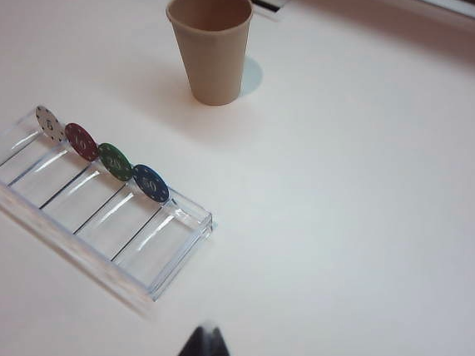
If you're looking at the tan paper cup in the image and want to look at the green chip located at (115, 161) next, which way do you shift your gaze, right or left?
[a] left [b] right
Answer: [a]
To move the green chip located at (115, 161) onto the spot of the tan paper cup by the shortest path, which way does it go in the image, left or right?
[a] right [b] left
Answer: [a]
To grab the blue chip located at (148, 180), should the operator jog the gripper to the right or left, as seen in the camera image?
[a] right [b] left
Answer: [b]
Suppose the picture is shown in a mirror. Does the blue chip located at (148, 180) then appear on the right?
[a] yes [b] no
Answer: [a]
